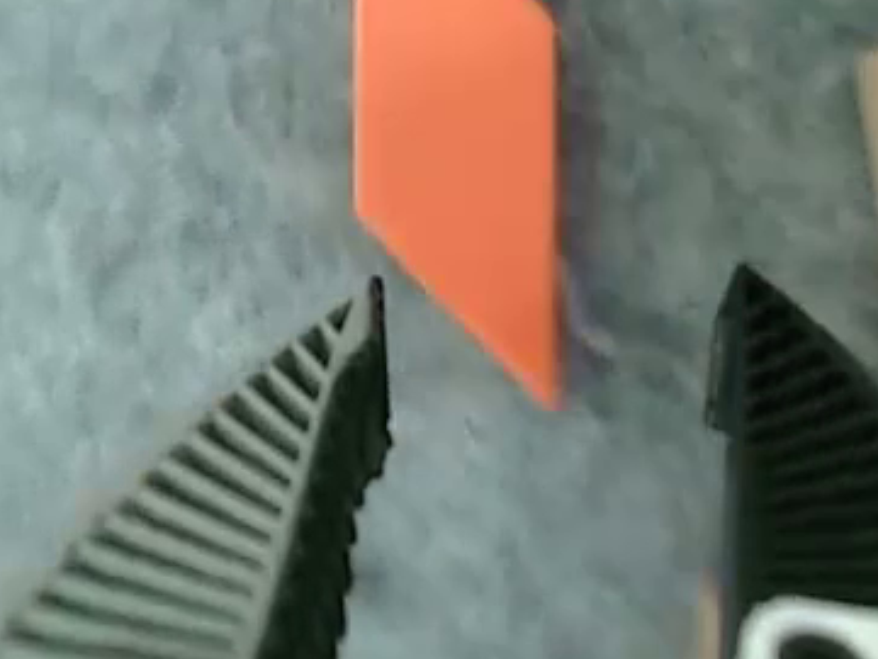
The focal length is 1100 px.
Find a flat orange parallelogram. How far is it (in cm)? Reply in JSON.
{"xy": [451, 108], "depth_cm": 14.8}
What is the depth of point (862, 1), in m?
0.148
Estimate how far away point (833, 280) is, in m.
0.152
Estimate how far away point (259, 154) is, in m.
0.151
